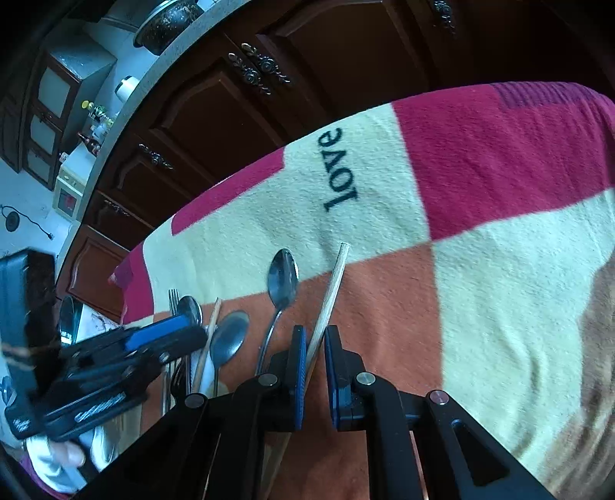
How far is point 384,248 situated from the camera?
13.7cm

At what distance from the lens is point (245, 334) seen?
18.1 cm

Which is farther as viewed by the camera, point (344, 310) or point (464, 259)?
point (344, 310)

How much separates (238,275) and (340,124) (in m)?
0.148

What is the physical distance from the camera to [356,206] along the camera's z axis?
144mm

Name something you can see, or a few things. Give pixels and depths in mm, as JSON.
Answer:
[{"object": "blanket", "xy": [500, 308], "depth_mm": 95}]

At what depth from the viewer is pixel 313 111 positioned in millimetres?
467

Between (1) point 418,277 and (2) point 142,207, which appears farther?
(2) point 142,207

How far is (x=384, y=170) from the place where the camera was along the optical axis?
131mm

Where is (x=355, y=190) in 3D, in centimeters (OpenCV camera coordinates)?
(2.9, -5.2, 14.2)

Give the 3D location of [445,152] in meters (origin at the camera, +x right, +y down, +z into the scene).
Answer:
(0.081, -0.072, 0.111)

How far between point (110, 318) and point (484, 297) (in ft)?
4.677

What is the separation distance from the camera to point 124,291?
36.0 cm

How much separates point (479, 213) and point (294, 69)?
0.495 meters

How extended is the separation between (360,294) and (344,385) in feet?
0.233

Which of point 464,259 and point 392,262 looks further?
point 392,262

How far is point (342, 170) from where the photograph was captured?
0.470 ft

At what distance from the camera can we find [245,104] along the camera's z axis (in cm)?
44.6
